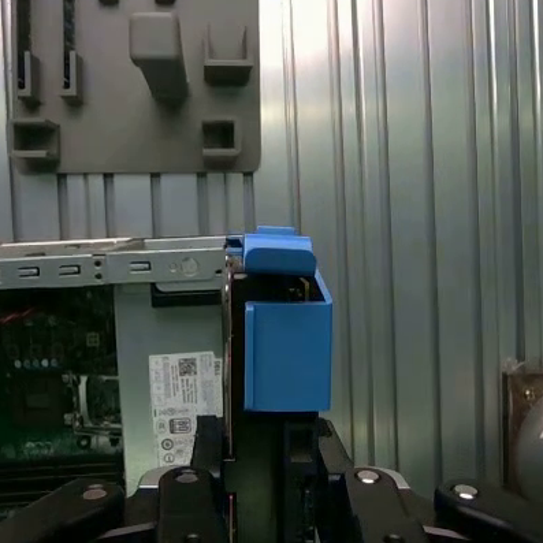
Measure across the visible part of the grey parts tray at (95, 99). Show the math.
True span ≈ 20.1 cm
Opposite edges: (13, 40), (258, 38)
Span in pixels = √((258 − 13)² + (40 − 38)²) = 245 px
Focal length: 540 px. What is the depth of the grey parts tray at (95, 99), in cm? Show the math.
Distance from the camera = focal length × true span ÷ span in pixels = 540 × 20.1 ÷ 245 = 44.3 cm
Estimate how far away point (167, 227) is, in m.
0.47
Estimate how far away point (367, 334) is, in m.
0.48
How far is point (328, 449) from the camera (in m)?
0.13
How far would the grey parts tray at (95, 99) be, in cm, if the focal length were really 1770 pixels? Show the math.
Distance from the camera = focal length × true span ÷ span in pixels = 1770 × 20.1 ÷ 245 = 145.2 cm
